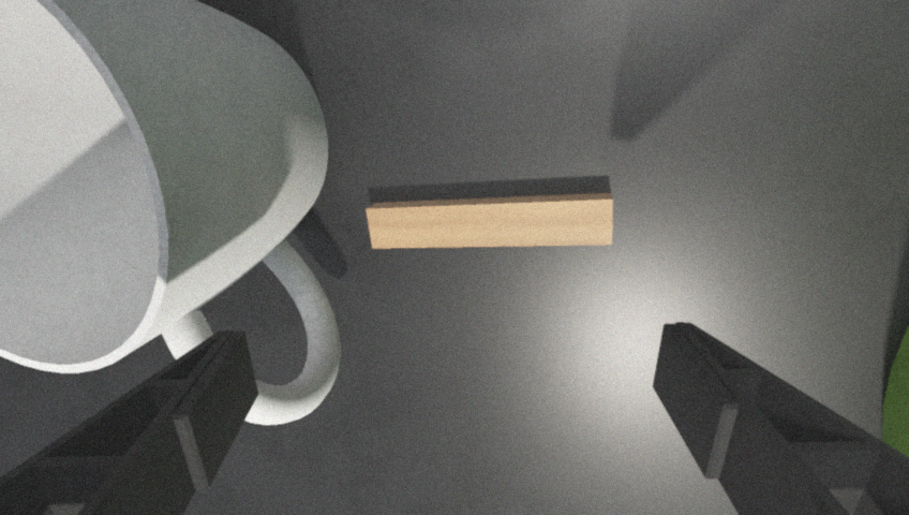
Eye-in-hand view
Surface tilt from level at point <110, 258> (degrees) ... 84 degrees
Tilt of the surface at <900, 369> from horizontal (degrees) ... 82 degrees
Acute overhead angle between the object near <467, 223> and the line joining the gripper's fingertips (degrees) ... 5 degrees
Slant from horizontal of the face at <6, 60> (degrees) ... 85 degrees
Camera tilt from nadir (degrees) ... 25 degrees
